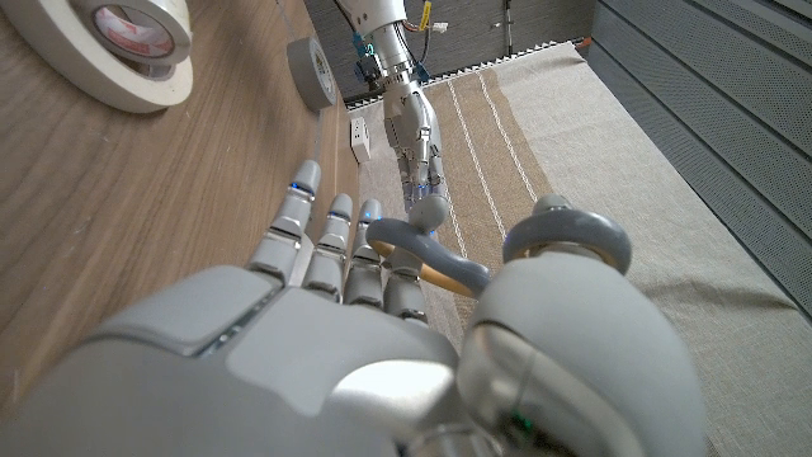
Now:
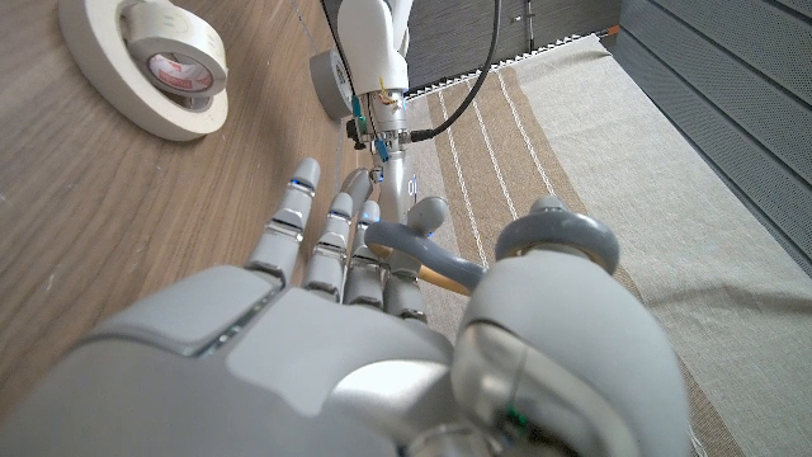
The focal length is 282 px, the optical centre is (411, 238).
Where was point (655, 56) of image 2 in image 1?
[623, 68]
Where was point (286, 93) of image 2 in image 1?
[260, 76]
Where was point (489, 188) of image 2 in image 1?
[470, 187]
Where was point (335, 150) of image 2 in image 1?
[313, 142]
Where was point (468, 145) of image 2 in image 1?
[450, 143]
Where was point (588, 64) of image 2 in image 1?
[564, 69]
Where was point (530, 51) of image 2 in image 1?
[510, 55]
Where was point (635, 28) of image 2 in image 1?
[605, 41]
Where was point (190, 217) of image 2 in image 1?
[145, 199]
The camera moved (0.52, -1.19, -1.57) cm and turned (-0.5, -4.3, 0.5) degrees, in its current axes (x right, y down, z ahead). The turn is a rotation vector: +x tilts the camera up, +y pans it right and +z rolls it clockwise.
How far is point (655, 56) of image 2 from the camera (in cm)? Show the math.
In image 1: (623, 68)
Lens distortion: small, but non-square pixels can throw off triangulation
Depth ≈ 156.8 cm
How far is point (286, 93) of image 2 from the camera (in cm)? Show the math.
In image 1: (260, 76)
Lens distortion: small, but non-square pixels can throw off triangulation
Depth ≈ 47.9 cm
